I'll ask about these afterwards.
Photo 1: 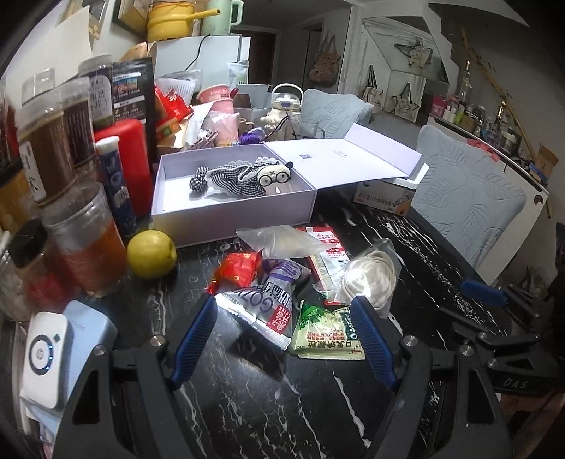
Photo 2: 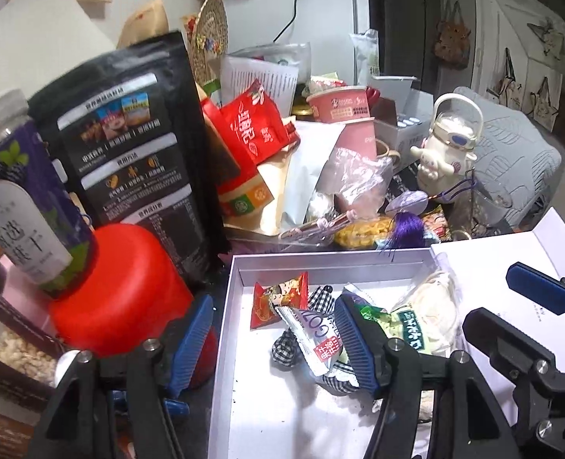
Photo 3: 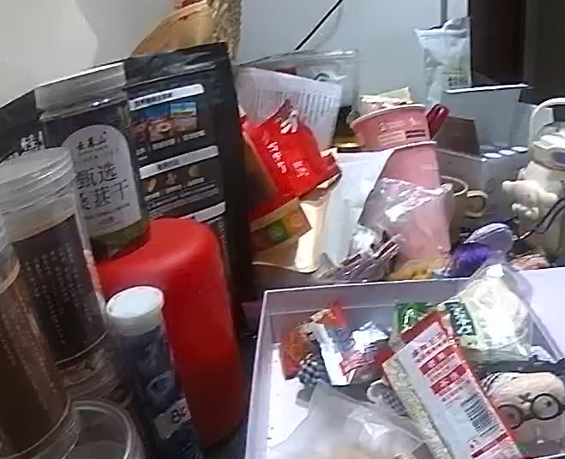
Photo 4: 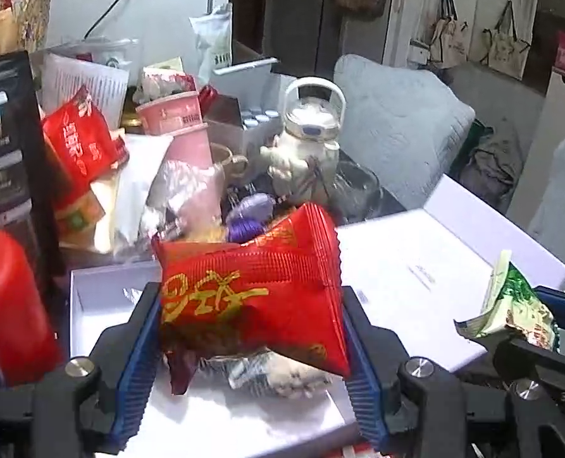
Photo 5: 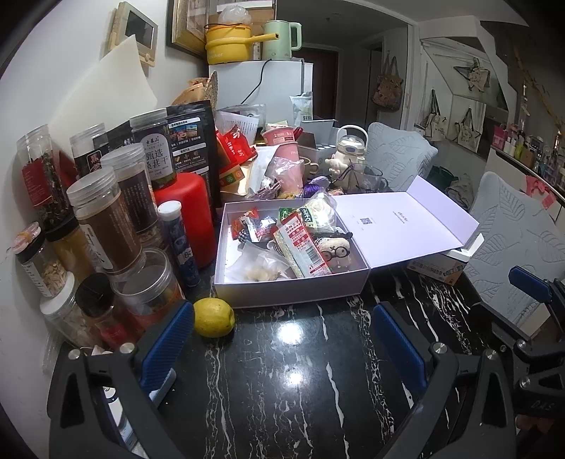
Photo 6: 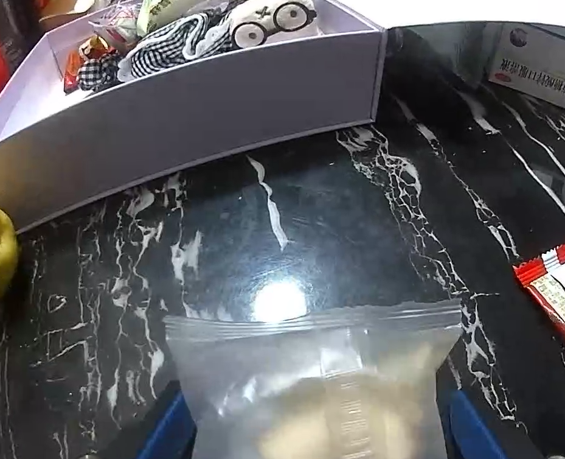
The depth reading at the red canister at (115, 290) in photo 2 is 10.8 cm.
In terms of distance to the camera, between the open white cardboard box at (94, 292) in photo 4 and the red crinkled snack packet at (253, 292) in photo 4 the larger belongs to the open white cardboard box.
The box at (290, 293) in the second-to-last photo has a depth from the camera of 29.9 cm.
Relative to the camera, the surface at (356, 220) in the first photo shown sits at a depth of 36.0 cm.
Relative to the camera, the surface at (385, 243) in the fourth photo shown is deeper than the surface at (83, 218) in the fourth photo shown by 8.9 cm.
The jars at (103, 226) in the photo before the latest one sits 15.6 cm from the camera.
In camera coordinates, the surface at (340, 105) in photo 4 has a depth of 56.6 cm.
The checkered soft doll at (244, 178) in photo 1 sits 32.6 cm from the camera.
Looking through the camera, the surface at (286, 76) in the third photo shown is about 63.3 cm away.
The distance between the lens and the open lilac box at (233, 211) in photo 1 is 26.5 cm.
